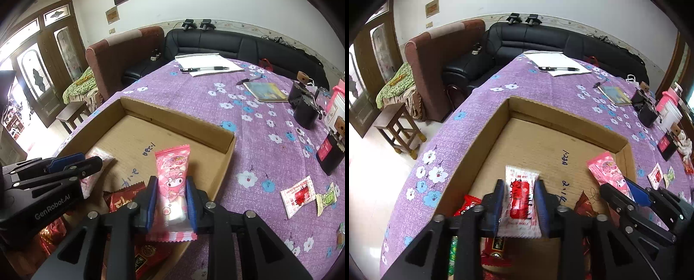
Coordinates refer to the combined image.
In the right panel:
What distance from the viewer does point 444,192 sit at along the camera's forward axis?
0.338 feet

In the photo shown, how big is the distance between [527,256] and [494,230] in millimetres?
80

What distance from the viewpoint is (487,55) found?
104.1 centimetres

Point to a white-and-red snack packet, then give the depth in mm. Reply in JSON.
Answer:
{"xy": [520, 200], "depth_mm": 112}

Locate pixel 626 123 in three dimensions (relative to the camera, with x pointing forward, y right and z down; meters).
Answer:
(0.234, 0.253, -0.059)

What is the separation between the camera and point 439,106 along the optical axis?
105.4 cm

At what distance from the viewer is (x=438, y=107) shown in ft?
3.42

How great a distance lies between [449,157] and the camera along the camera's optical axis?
15.6cm

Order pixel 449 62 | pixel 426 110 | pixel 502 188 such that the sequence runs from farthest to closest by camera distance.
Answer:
pixel 426 110 → pixel 449 62 → pixel 502 188

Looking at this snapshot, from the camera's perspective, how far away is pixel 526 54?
375 millimetres

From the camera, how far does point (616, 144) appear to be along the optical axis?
0.549ft

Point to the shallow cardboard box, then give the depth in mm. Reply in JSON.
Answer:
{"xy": [487, 127], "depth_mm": 153}

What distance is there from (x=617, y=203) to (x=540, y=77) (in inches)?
12.24

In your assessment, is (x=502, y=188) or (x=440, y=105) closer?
(x=502, y=188)

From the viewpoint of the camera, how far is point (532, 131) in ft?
0.64

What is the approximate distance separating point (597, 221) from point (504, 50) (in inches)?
55.46

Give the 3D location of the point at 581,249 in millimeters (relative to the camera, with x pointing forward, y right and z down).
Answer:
(43, 29, 47)

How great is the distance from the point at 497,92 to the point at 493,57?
3.956 feet

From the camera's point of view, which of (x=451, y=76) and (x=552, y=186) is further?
(x=451, y=76)
